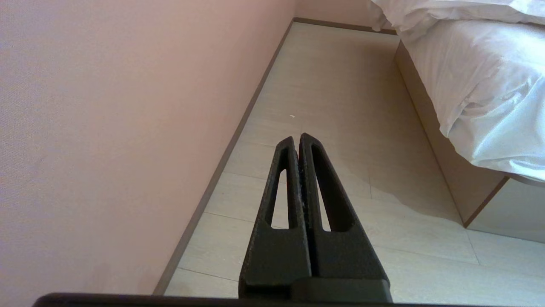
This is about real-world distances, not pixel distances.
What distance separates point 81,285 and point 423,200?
101.0cm

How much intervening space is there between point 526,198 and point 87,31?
1.082 metres

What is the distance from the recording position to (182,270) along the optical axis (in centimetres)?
75.4

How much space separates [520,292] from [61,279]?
107.0 centimetres

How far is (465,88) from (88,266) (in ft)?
2.927

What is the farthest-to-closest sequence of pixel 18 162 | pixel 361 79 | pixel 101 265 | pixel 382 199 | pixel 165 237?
pixel 361 79, pixel 382 199, pixel 165 237, pixel 101 265, pixel 18 162

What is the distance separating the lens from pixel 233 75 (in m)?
0.999

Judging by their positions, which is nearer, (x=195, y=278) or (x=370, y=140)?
(x=195, y=278)

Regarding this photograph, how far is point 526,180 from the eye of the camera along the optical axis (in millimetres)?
731

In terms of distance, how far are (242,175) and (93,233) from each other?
24.80 inches

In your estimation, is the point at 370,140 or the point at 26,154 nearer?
the point at 26,154

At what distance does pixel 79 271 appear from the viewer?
1.328 ft

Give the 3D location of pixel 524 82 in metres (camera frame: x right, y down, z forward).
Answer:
(0.539, -0.162, 0.585)

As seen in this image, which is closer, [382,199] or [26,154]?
[26,154]

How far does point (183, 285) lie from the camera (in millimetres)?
724

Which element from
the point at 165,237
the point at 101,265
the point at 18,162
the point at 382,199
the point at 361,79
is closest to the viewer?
the point at 18,162

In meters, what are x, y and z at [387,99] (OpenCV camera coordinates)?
(0.634, -0.324, 1.517)

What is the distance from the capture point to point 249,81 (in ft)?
4.095

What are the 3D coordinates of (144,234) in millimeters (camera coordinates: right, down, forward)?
(-261, 156, 568)

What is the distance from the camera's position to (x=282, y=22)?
1922 millimetres

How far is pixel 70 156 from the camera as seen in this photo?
35.0 cm

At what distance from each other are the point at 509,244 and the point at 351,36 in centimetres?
184.2

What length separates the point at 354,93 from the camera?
5.051ft
